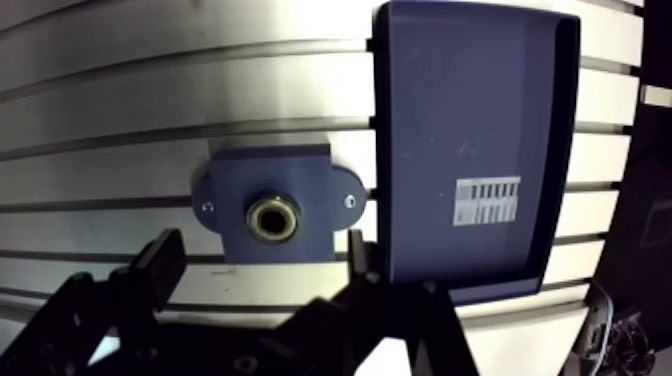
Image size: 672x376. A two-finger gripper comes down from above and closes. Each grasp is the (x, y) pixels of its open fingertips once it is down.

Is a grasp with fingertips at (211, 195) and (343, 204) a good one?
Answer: Yes

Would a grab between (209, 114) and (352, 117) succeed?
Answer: No

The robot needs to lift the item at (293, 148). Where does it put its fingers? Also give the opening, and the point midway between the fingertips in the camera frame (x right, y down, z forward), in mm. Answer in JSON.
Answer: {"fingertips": [[211, 203], [344, 201]], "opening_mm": 90, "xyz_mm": [-37, 3, 252]}

